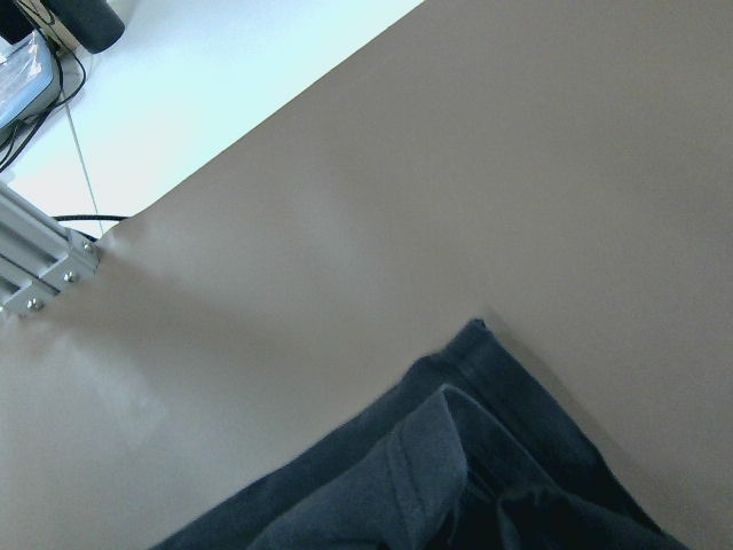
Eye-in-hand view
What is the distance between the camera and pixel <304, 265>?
About 33.1 centimeters.

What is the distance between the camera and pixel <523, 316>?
About 25.9 centimeters.

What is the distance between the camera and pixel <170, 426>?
About 30.9 centimeters.

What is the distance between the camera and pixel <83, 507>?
About 30.4 centimeters.

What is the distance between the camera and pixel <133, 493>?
About 29.5 centimeters.

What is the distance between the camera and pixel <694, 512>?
About 19.4 centimeters.

